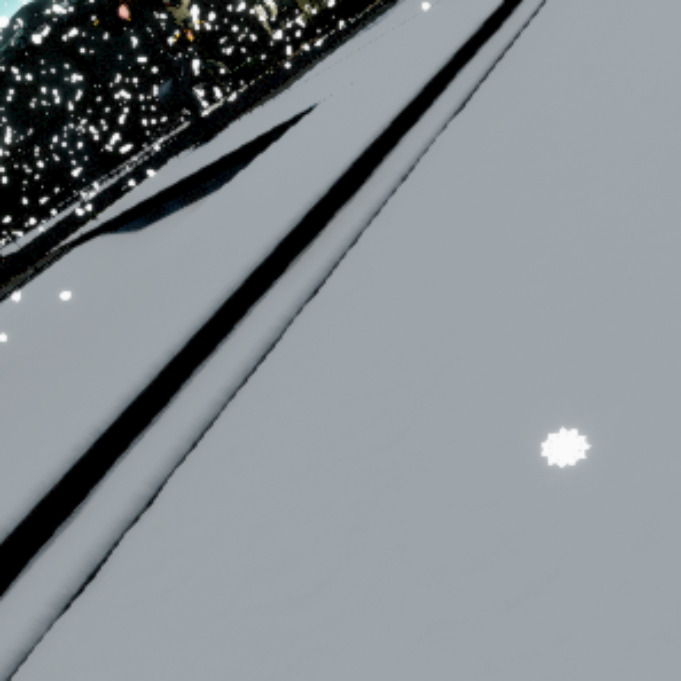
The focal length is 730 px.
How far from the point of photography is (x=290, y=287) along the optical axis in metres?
4.42

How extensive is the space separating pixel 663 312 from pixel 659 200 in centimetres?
85

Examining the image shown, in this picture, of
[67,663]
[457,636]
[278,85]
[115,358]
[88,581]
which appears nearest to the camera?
[457,636]

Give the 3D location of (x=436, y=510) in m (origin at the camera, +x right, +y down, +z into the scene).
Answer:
(0.26, 0.48, 2.13)

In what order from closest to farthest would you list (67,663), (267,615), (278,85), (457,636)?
(457,636)
(267,615)
(67,663)
(278,85)

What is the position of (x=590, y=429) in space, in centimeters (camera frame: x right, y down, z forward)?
(67, 24, 209)

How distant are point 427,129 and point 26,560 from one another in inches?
181

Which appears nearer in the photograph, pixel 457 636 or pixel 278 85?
pixel 457 636

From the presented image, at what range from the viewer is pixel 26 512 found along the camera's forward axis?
307 cm

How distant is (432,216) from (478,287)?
1264mm

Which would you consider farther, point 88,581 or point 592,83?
point 592,83

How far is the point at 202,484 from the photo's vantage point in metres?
3.01

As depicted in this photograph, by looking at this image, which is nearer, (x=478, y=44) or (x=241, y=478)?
(x=241, y=478)

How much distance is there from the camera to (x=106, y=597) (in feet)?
8.70

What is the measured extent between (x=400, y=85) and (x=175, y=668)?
22.1ft

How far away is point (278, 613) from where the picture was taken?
2107 millimetres

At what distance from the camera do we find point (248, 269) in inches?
178

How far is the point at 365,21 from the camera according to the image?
28.6 m

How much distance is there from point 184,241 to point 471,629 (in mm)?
5614

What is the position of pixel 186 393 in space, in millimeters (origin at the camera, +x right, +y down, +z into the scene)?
(-819, 275, 3792)

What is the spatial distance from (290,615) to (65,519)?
1589 mm

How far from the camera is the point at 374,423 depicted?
2720 millimetres

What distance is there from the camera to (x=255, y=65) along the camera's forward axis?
132ft
